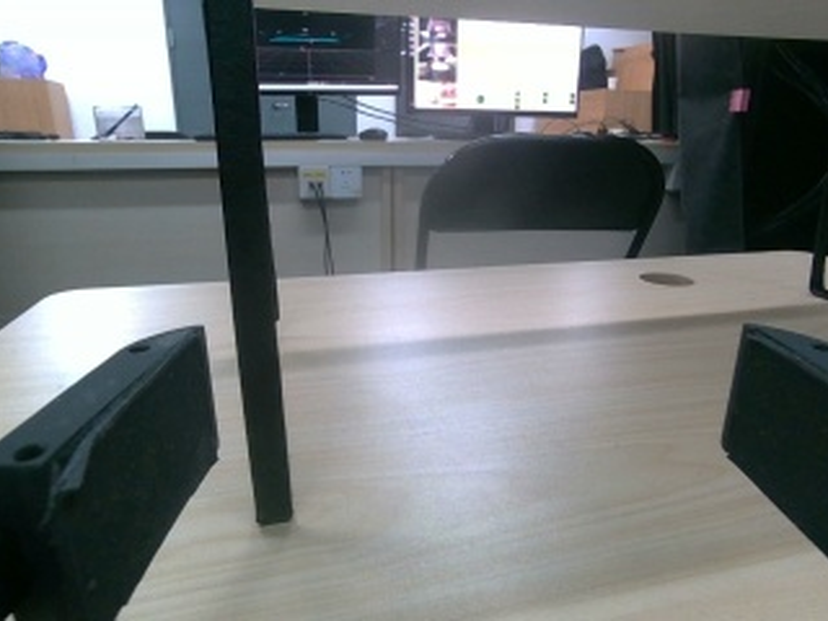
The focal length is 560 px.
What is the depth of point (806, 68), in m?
1.351
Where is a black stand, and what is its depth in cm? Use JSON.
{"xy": [254, 260], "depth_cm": 17.0}
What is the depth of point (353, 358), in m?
0.348
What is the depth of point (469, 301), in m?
0.464
